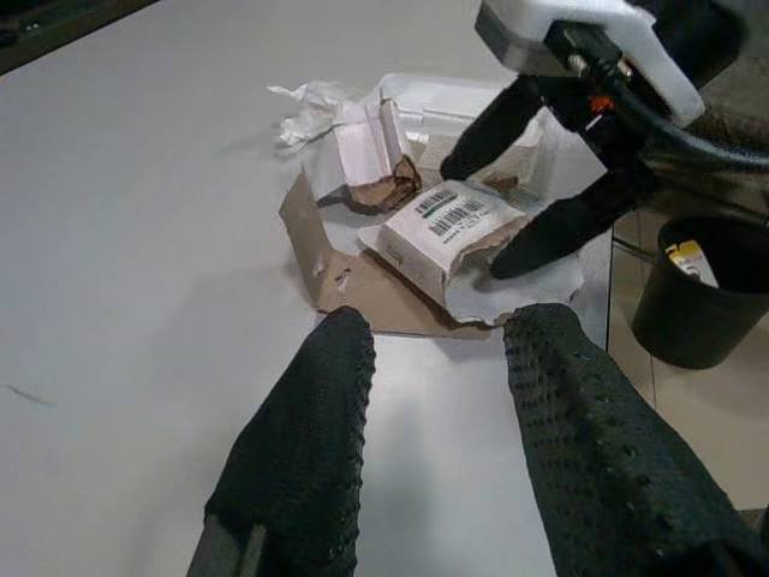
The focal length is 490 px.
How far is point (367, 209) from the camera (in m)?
0.34
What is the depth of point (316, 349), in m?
0.08
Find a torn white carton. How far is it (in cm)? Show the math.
Pixel: (441, 241)
Edge pixels: (435, 301), (512, 207)
Apparent size = √((512 - 435)² + (301 - 207)²) = 122 px
Actual size ≈ 6.6 cm
Distance = focal length × actual size / apparent size = 490 × 6.6 / 122 = 26.5 cm
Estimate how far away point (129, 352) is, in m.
0.27
